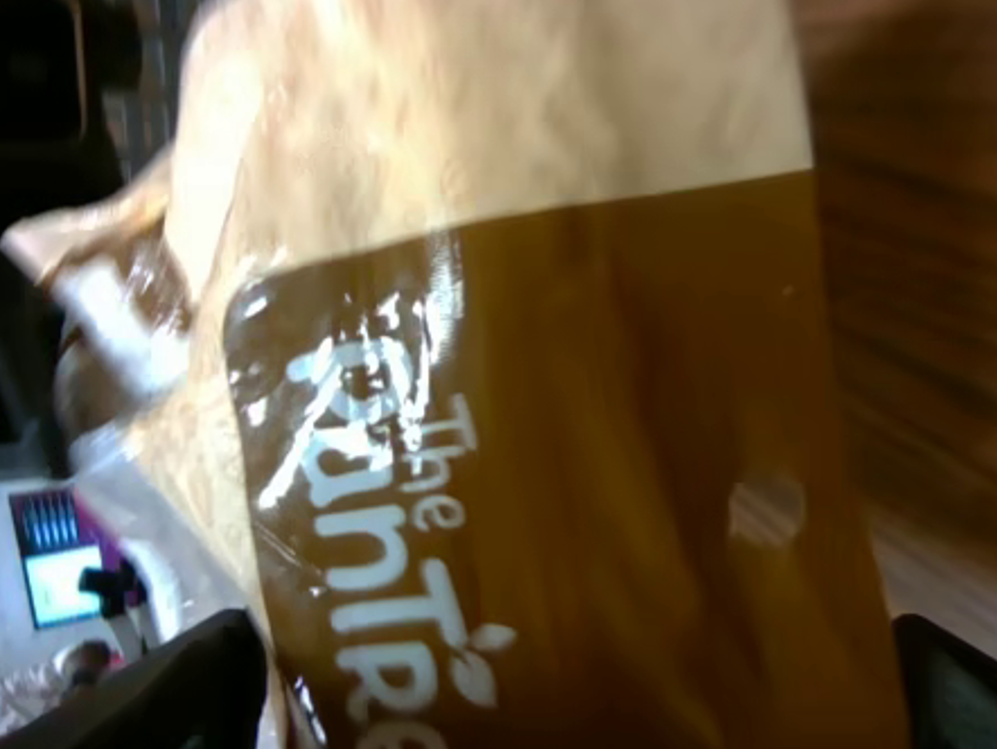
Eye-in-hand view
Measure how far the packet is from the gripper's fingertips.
around 3.3 centimetres
